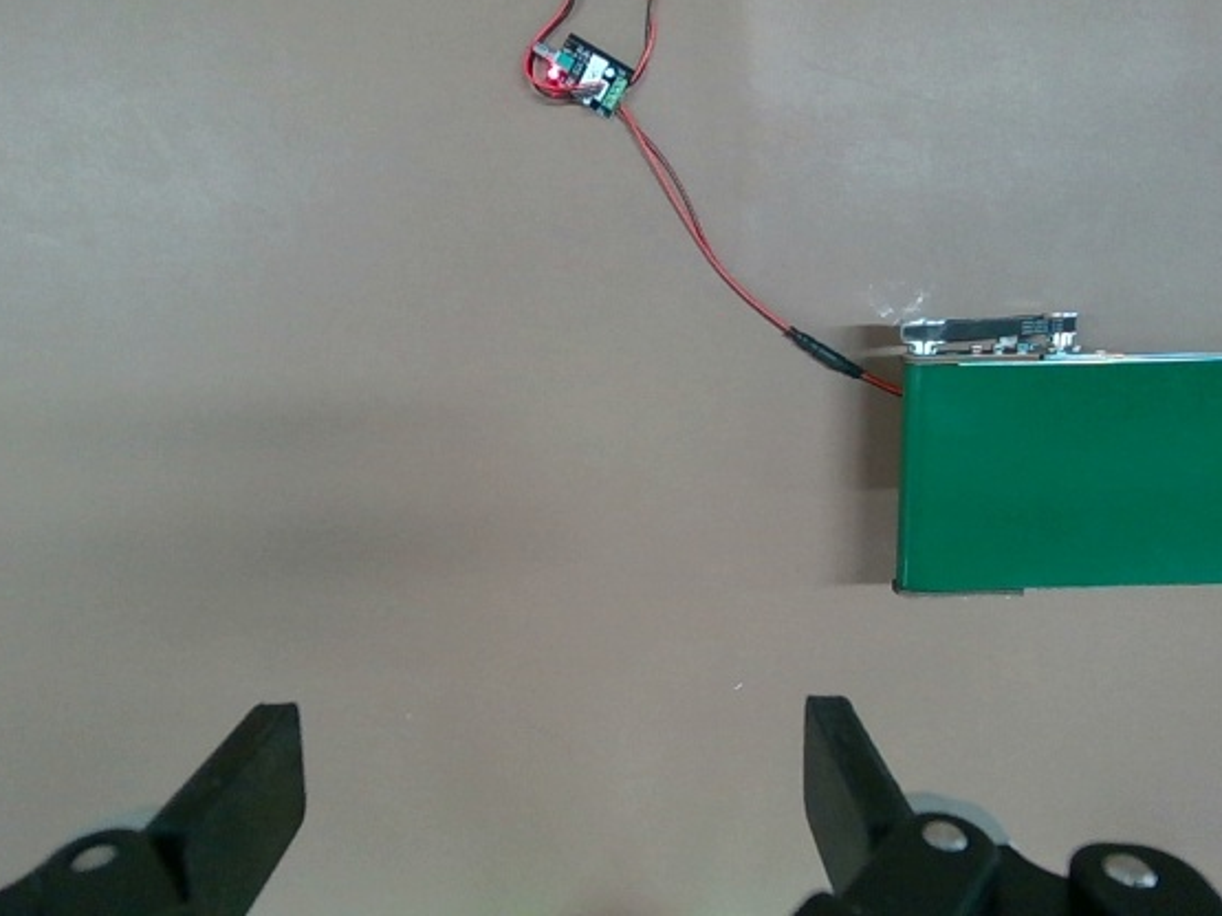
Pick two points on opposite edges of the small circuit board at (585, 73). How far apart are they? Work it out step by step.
Actual size ≈ 5.0 cm
Edges: (555, 56), (622, 95)
Size in the image = √((622 − 555)² + (95 − 56)²) = 78 px
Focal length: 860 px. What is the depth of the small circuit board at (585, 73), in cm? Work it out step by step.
Distance from the camera = focal length × actual size / size in the image = 860 × 5.0 / 78 = 55.1 cm
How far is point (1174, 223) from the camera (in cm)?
57.8
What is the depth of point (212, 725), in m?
0.648
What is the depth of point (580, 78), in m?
0.555
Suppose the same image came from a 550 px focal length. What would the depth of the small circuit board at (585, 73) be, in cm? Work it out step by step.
Distance from the camera = focal length × actual size / size in the image = 550 × 5.0 / 78 = 35.3 cm
